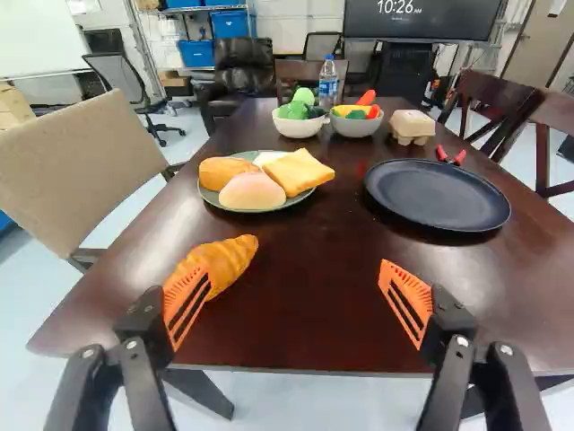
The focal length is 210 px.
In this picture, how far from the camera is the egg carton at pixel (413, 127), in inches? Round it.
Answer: 23 in
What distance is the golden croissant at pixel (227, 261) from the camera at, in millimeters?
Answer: 263 mm
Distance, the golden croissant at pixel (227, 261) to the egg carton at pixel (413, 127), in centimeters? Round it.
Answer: 61 cm
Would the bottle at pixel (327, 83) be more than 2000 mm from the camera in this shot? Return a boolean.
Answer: false
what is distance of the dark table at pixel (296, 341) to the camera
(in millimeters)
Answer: 224 mm
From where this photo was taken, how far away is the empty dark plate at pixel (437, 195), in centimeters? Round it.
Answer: 42 cm
